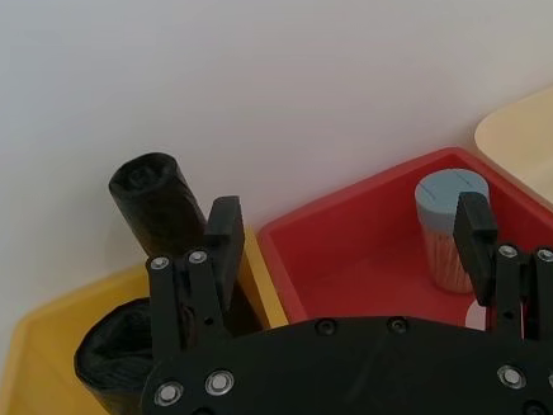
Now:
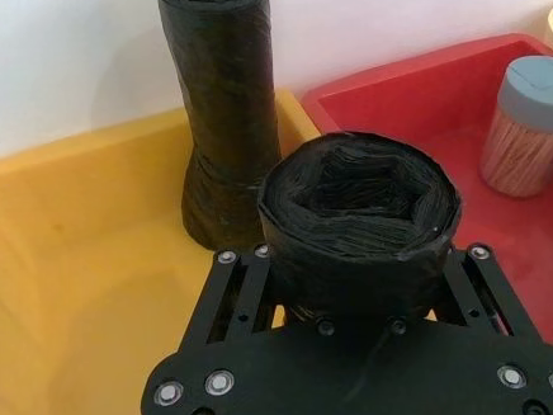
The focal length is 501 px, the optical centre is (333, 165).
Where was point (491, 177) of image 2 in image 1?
[435, 279]
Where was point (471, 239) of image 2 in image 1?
hidden
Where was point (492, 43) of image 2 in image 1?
[428, 160]
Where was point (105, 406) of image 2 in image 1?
out of view
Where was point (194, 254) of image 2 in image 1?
hidden
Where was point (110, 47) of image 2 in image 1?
[105, 219]
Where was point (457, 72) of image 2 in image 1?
[397, 190]
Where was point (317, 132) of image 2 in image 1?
[264, 260]
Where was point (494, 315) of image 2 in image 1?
on the gripper
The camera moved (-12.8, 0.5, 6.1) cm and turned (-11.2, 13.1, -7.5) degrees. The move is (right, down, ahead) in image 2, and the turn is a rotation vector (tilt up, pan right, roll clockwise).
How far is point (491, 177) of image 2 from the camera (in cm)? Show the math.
Same point in image 1: (435, 279)
Lens distortion: small
With the camera's turn undone = (435, 279) rotated by (11.2, -13.1, 7.5) degrees = (309, 182)
Shift in x = 309 - 491 = -182 px
Pixels from centre = 309 - 333 = -24 px
Depth = (focal length * move right - pixels from centre * move ahead) / shift = (501 * (-12.8) - (-24) * 6.1) / (-182) = (-6412.8 - (-146.4)) / (-182) = -6266.4 / (-182) = 34.4 cm
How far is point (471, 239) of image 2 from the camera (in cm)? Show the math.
Same point in image 1: hidden, so can't triangulate
Estimated depth ≈ 31.9 cm
